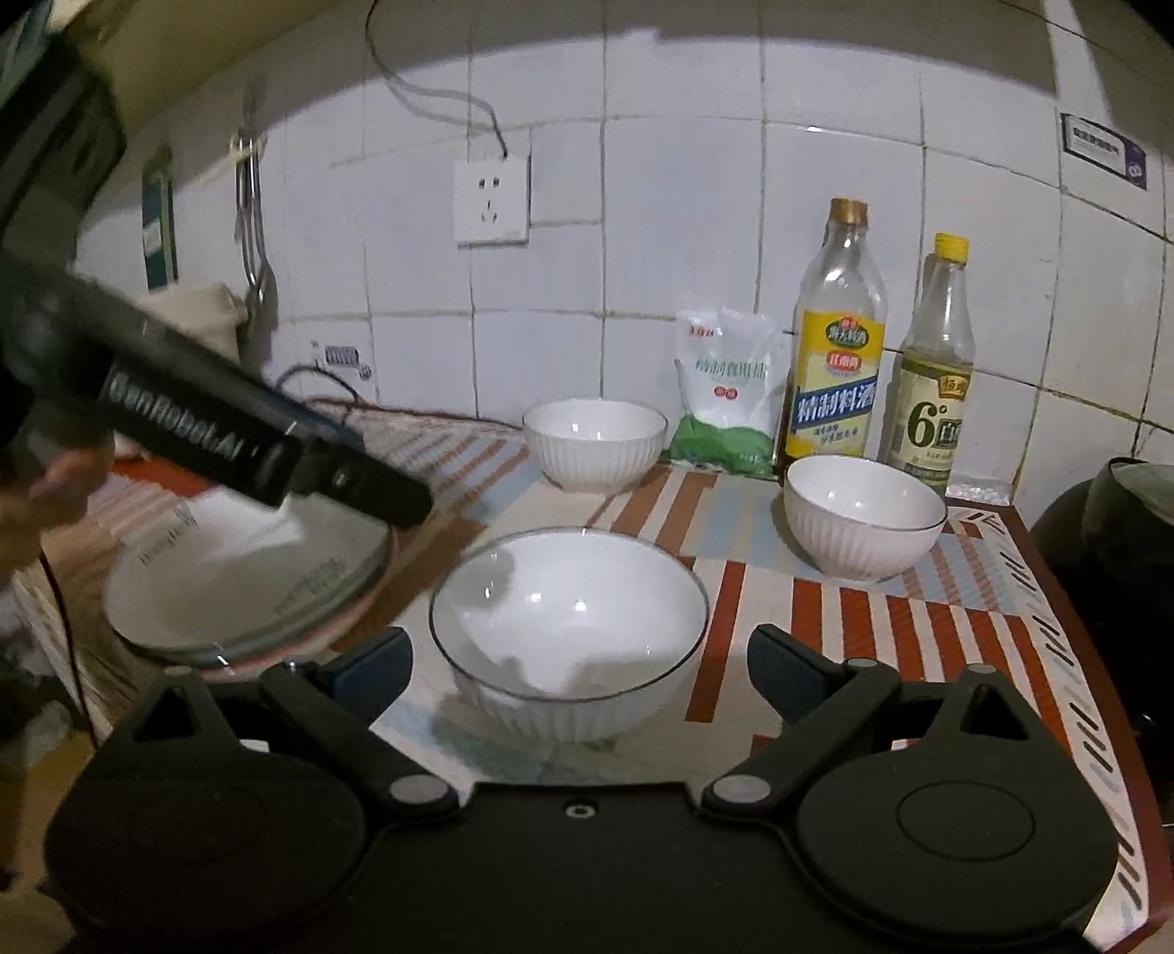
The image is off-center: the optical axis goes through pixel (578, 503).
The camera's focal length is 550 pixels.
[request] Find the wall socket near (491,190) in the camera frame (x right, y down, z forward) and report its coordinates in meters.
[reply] (-0.091, -0.331, 0.496)
